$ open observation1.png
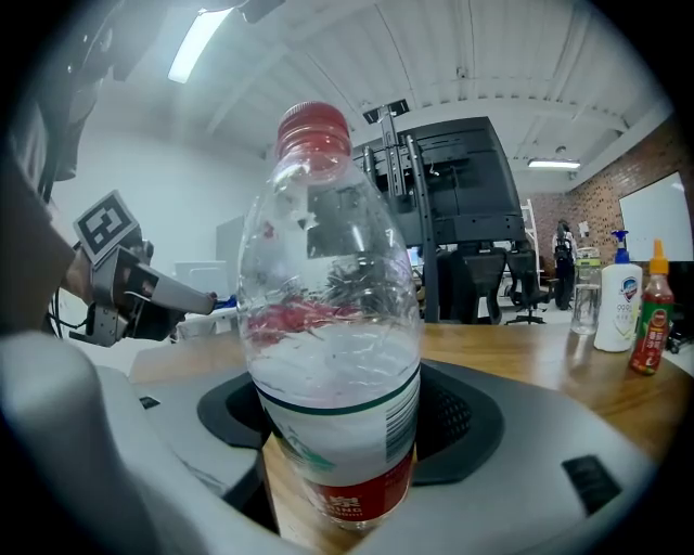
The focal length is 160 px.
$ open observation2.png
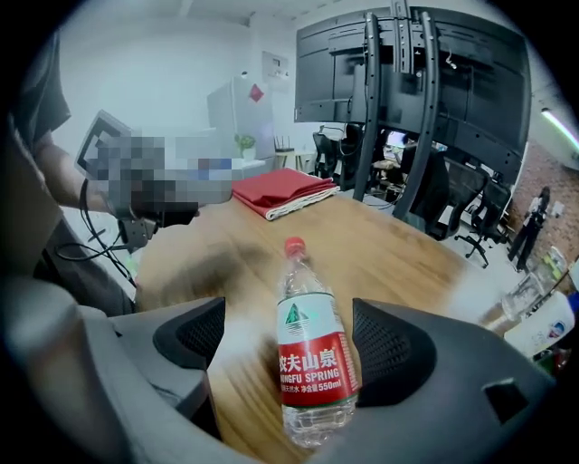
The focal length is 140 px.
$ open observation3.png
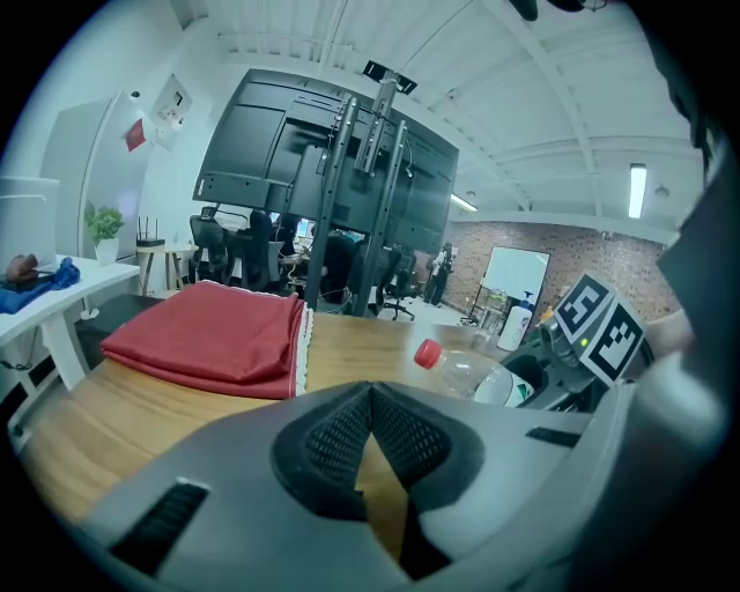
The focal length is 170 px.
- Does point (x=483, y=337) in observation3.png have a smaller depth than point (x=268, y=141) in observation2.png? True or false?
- true
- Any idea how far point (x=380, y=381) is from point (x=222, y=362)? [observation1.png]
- 14.6 inches
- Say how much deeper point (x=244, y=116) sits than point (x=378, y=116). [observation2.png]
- 27.6 inches
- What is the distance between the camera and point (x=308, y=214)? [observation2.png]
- 14.0 inches
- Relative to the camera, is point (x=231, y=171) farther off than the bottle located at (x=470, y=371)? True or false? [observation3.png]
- true
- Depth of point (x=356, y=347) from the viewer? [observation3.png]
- 13.6 inches
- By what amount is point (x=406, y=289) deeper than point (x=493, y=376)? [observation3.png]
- 101.1 inches
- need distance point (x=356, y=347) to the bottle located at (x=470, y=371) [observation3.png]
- 9.1 inches
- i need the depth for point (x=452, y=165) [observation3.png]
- 33.3 inches
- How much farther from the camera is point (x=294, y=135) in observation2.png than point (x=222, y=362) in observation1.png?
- 68.3 inches
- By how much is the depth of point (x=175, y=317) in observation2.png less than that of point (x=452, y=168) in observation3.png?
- 31.6 inches
